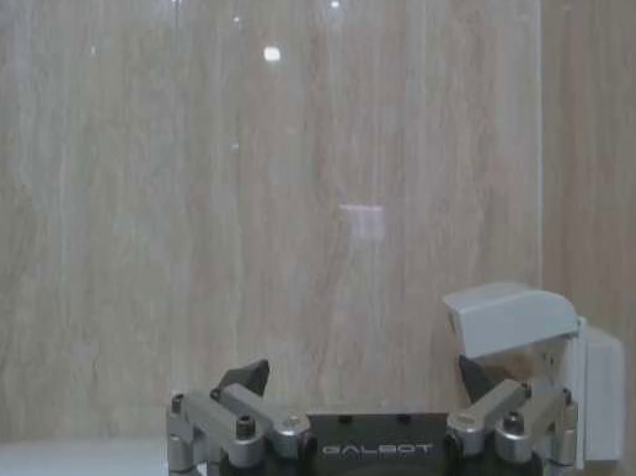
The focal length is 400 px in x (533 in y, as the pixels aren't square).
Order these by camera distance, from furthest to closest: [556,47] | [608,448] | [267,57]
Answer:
[267,57]
[556,47]
[608,448]

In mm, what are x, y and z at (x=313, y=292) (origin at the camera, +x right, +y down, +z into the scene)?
(-6, 54, 525)

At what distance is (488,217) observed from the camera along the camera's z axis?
0.525m

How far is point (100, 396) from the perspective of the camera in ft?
1.709

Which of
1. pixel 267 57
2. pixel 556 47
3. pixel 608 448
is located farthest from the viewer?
pixel 267 57

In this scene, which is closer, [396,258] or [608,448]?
[608,448]

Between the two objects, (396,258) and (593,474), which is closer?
(593,474)

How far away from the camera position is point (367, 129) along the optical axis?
21.29 inches

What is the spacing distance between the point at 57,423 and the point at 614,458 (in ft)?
2.023

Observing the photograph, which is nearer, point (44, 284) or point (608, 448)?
point (608, 448)

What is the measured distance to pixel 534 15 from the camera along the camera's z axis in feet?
1.646

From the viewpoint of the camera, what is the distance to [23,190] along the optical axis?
0.546 meters

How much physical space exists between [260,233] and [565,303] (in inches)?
14.10

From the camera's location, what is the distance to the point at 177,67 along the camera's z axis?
1.822 ft

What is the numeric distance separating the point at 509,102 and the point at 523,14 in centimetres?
8.8

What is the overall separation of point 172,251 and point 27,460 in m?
0.259

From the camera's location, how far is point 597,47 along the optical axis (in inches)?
13.90

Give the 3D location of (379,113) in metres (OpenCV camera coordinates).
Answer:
(0.084, -0.126, 0.542)

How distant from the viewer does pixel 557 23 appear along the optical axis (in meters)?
0.427

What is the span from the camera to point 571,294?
39.6 cm

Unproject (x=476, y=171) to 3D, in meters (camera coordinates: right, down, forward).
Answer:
(0.216, -0.068, 0.530)

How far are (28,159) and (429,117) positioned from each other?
52.9 centimetres

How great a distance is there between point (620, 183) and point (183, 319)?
0.490 meters
